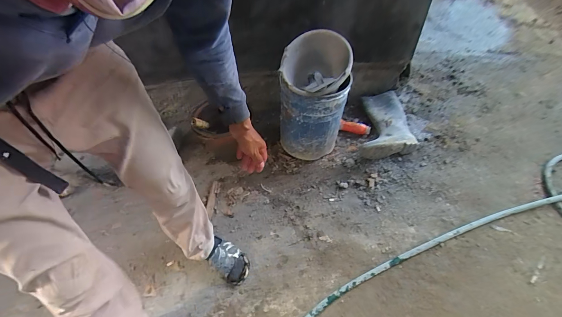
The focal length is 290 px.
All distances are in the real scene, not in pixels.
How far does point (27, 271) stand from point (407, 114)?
1.690 meters

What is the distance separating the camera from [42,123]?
1.481 feet

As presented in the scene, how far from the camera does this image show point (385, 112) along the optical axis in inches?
61.18

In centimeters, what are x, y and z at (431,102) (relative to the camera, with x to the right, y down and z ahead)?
(90.0, -33.5, 171.6)

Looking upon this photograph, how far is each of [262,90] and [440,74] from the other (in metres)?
1.286

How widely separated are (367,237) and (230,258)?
0.549m

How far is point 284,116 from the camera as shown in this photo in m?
1.319

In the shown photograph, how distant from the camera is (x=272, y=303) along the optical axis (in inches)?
40.20

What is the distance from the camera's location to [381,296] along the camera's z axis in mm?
1010

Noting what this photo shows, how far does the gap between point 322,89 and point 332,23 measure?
42.6 cm

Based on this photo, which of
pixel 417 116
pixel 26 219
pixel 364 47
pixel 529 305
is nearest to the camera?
pixel 26 219

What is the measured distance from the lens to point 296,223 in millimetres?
1223

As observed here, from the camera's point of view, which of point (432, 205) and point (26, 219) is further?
point (432, 205)

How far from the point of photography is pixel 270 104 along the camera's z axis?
1.573m

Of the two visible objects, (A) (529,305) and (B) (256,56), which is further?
(B) (256,56)

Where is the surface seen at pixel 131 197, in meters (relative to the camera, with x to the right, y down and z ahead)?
(-0.712, 0.184, 1.375)

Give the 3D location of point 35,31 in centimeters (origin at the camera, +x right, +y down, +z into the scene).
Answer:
(-17.9, -9.3, 21.0)

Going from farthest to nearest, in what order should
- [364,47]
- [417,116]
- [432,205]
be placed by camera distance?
[417,116], [364,47], [432,205]

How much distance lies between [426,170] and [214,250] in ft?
3.364

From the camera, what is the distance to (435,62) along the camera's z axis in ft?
6.853

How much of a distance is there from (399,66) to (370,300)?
1211mm

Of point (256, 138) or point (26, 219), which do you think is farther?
point (256, 138)

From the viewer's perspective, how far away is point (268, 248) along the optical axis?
3.785 feet
